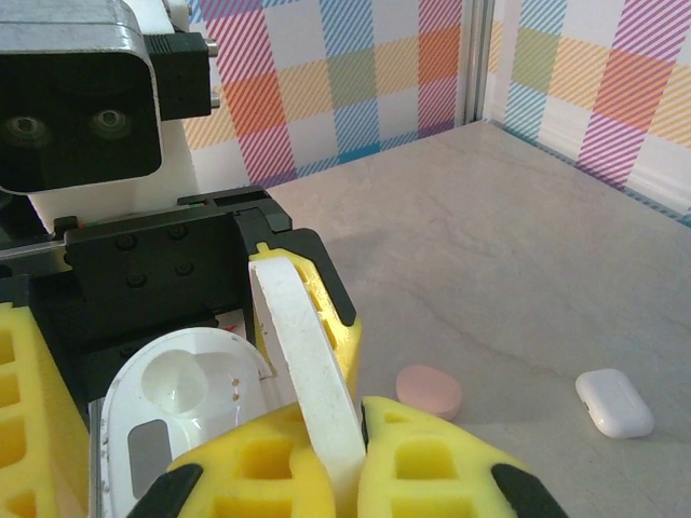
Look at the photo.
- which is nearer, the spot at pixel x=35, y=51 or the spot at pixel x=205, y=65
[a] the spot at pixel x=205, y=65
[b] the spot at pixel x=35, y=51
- b
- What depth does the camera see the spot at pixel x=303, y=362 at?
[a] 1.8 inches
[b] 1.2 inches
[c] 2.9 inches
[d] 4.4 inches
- c
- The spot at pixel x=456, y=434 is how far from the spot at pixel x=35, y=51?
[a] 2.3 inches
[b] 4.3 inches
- b
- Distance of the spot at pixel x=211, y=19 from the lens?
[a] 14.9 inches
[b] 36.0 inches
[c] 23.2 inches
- c
